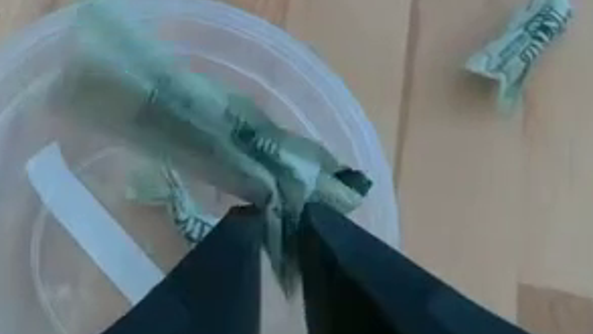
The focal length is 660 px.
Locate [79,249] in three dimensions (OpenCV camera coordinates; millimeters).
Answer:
(-62, 24, 185)

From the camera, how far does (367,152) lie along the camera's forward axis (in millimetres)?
158

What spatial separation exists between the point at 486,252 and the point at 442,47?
73 millimetres

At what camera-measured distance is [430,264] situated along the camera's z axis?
21.2 centimetres

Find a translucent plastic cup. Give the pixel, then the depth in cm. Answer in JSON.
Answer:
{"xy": [116, 185], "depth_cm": 19.3}

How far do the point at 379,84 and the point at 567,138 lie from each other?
6.9 centimetres

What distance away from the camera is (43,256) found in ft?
0.59

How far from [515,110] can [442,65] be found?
0.03 m

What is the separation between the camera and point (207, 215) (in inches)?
7.61

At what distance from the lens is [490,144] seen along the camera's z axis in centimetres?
23.1

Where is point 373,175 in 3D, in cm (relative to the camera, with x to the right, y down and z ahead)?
(1.7, 0.2, 15.6)

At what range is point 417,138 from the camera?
0.737ft

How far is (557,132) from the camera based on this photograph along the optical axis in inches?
9.39

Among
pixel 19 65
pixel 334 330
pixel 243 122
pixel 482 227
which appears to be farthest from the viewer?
pixel 482 227

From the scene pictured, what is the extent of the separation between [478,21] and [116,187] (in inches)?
5.71

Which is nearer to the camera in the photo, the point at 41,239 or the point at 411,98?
the point at 41,239

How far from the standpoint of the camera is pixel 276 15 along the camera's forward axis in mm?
227

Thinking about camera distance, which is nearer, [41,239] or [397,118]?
[41,239]
